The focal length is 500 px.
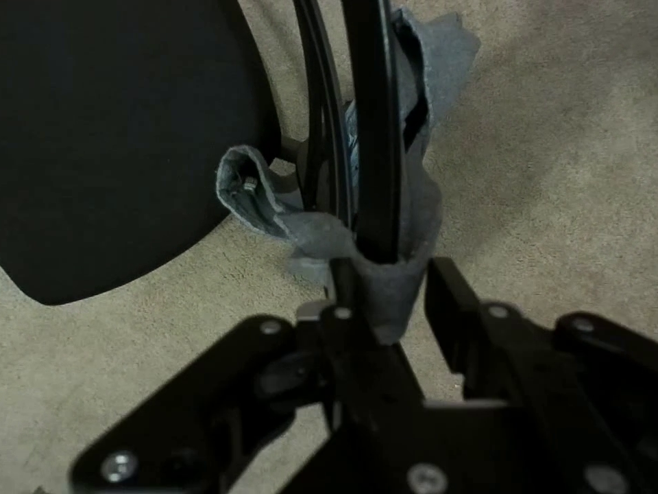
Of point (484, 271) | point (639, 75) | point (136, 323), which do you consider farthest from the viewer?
point (136, 323)

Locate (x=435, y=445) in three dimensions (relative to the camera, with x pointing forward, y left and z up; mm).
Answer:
(78, -16, -30)

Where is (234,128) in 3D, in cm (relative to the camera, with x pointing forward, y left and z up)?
(55.8, 10.7, 13.2)

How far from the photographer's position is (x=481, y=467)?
8.2 cm

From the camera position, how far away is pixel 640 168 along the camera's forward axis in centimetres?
101.9

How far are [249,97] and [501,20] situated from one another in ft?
1.99

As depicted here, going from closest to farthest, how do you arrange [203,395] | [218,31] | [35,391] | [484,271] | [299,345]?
[203,395] → [299,345] → [218,31] → [484,271] → [35,391]

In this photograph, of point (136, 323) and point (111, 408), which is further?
point (111, 408)

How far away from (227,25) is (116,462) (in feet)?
1.70

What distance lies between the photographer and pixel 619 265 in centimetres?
110.4

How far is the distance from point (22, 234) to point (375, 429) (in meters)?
0.67

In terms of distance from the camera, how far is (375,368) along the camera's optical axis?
0.322 ft

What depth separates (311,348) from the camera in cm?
12.2

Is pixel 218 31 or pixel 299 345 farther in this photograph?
pixel 218 31

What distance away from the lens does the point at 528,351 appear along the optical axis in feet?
0.35

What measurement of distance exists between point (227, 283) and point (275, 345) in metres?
1.10

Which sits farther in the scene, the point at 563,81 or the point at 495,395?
the point at 563,81

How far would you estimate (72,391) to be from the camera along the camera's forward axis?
4.473ft

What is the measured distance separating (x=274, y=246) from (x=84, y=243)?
0.55 m

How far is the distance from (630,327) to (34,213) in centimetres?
119.6

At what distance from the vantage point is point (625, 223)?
1.07m

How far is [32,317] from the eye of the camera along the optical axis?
1.28m

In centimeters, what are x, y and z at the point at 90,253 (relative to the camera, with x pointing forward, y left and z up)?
(63.4, 30.8, -0.8)
